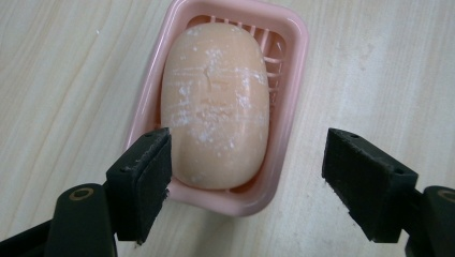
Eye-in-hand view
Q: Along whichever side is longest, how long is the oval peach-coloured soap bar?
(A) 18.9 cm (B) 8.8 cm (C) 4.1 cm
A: (B) 8.8 cm
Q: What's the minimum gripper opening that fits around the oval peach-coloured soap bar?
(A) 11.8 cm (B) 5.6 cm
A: (B) 5.6 cm
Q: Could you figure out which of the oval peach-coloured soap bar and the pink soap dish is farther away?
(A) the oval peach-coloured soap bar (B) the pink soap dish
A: (B) the pink soap dish
